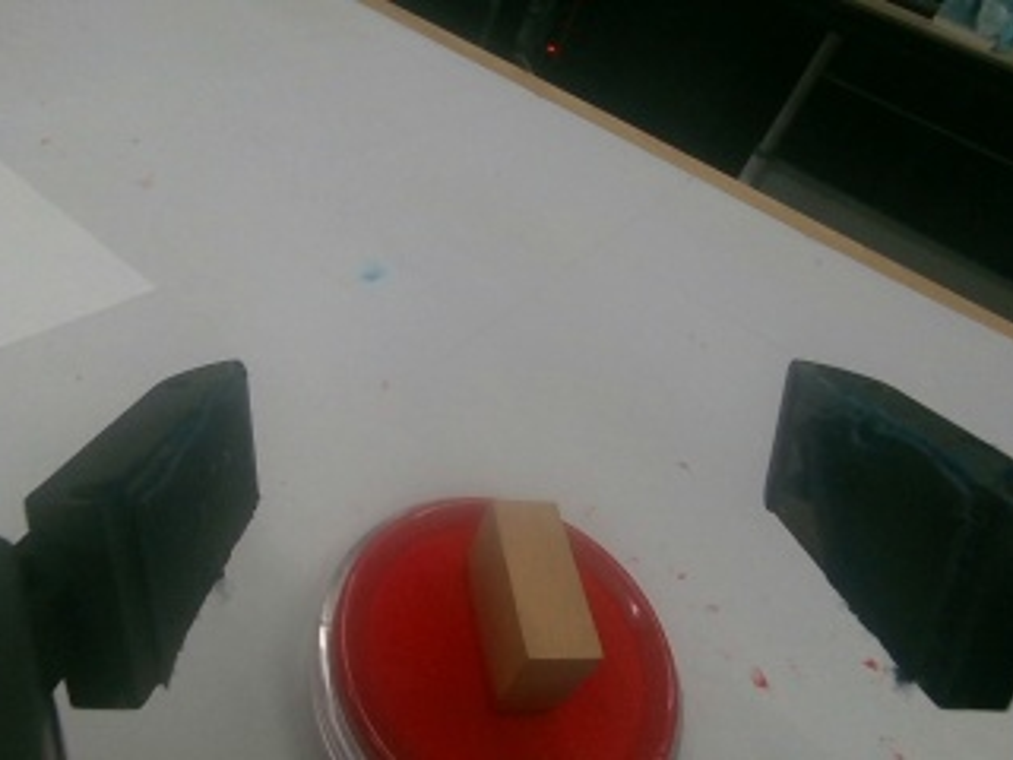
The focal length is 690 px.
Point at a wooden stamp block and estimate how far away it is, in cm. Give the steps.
Position in the image: (533, 600)
Edges: (505, 501), (556, 703)
Span in pixels = sqrt((556 - 505)**2 + (703 - 501)**2) = 208 px
Physical span ~ 4.0 cm
Distance = focal length * physical span / span in pixels = 690 * 4.0 / 208 = 13.3 cm
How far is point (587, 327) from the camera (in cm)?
27.5
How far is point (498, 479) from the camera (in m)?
0.202
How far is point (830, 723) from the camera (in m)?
0.172
